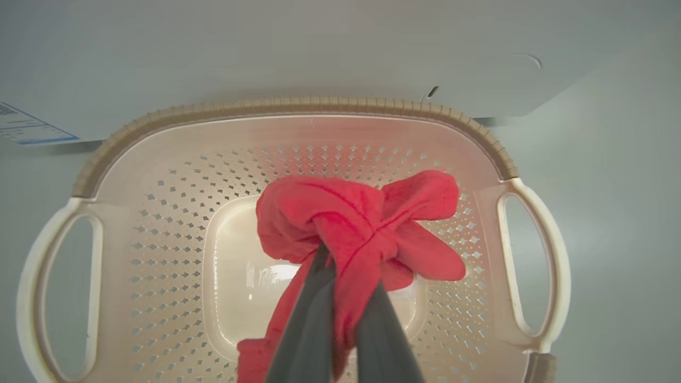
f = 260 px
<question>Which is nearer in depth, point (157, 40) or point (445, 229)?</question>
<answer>Point (157, 40)</answer>
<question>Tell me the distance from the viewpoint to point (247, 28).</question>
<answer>~14.9 centimetres</answer>
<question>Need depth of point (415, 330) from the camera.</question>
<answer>~22.5 centimetres</answer>
